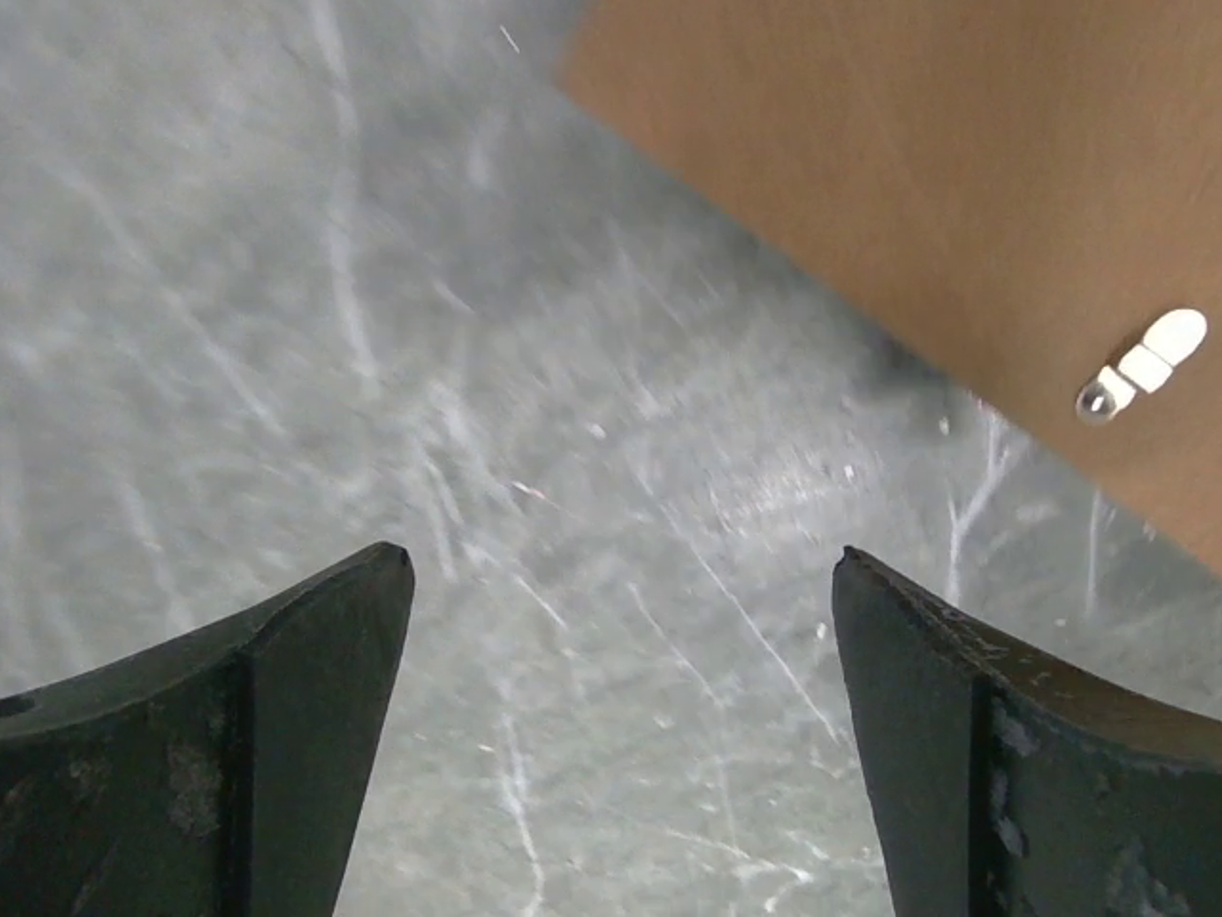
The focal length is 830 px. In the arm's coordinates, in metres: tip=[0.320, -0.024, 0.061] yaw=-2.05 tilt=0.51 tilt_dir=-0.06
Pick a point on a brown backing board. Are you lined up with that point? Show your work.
Brown backing board: pixel (1037, 170)
Going straight down, the gripper lands at: (675, 451)
Gap right in the image ≈ 0.064 m
Gap up in the image ≈ 0.066 m
Image right, in the arm's axes = (cos(yaw), sin(yaw)) = (cos(-2.05), sin(-2.05)) = (-0.461, -0.887)
Image up, in the arm's axes = (-sin(yaw), cos(yaw)) = (0.887, -0.461)
Move = gap right × image right + gap up × image up = 0.064 × (-0.461, -0.887) + 0.066 × (0.887, -0.461) = (0.029, -0.087) m
New position = tip + move = (0.320, -0.024) + (0.029, -0.087) = (0.349, -0.111) m
Distance to move = √(0.029² + (-0.087)²) = 0.092 m
Lined up (within 0.02 m)? 0.092 ≥ 0.02, so no
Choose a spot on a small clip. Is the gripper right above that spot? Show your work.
Small clip: pixel (1138, 373)
Going straight down, the gripper lands at: (675, 451)
Gap right in the image ≈ 0.086 m
Gap up in the image ≈ 0.034 m
Image right, in the arm's axes = (cos(yaw), sin(yaw)) = (cos(-2.05), sin(-2.05)) = (-0.461, -0.887)
Image up, in the arm's axes = (-sin(yaw), cos(yaw)) = (0.887, -0.461)
Move = gap right × image right + gap up × image up = 0.086 × (-0.461, -0.887) + 0.034 × (0.887, -0.461) = (-0.009, -0.092) m
New position = tip + move = (0.320, -0.024) + (-0.009, -0.092) = (0.311, -0.116) m
Distance to move = √((-0.009)² + (-0.092)²) = 0.092 m
Lined up (within 0.02 m)? 0.092 ≥ 0.02, so no
